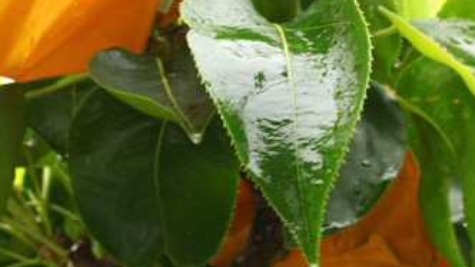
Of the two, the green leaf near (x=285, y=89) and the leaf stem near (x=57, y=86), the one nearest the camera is the green leaf.
